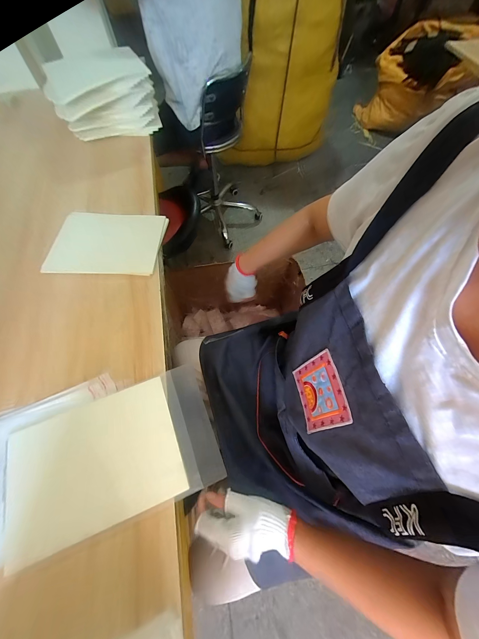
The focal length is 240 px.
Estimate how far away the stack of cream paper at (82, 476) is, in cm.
38.8
